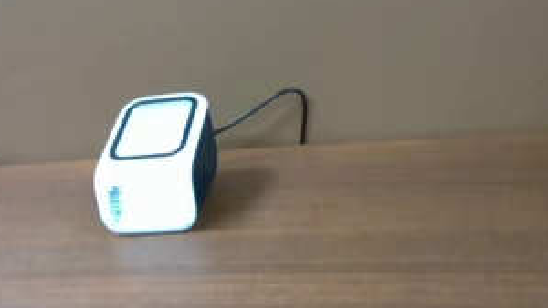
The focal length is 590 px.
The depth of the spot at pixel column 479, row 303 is 37.0 centimetres.
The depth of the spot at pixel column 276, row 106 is 64.2 centimetres.
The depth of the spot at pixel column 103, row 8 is 63.4 centimetres.
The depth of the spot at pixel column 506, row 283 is 38.2 centimetres.
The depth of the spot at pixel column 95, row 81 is 67.6 centimetres.
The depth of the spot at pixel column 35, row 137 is 73.1 centimetres.
